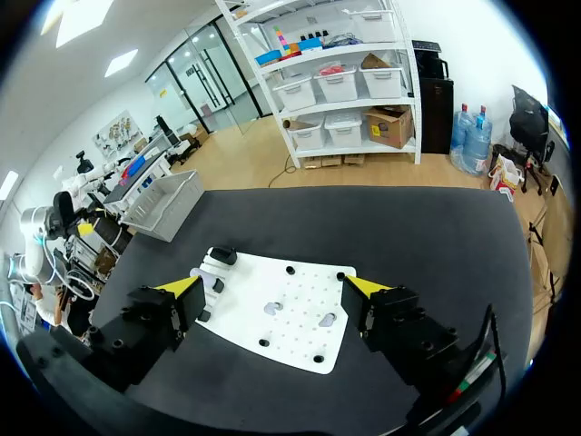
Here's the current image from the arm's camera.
Is the gap between the camera and the spot at column 285, row 358 smaller than 30 cm? Yes or no? -> Yes.
Find the depth of the board near column 300, row 294. -> 26.2 cm.
Looking at this photo, what's the depth of the spot at column 147, row 197? -> 67.3 cm.
What's the difference between how far the spot at column 290, row 183 is and how far the spot at column 378, row 307 is from the camera? -> 166.8 cm.
The spot at column 358, row 231 is how far from the camera? -> 30.1 cm.
The spot at column 261, row 360 or the spot at column 278, row 153: which one is nearer the camera? -> The spot at column 261, row 360.
How far is the spot at column 358, row 231 away from the spot at column 285, row 358? -> 22.7 cm.
